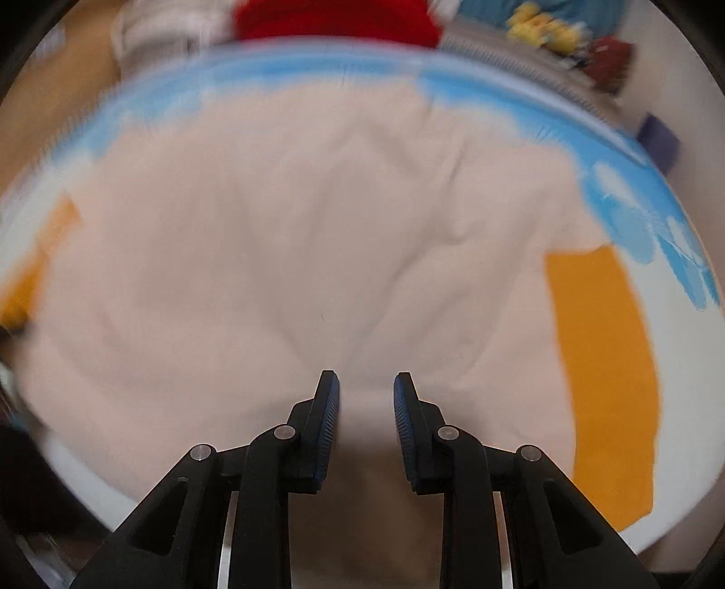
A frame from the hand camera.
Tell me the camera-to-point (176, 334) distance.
approx. 0.106 m
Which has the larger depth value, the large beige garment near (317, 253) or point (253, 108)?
point (253, 108)
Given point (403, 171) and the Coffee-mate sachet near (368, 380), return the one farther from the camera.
No Coffee-mate sachet in view, so I can't say.
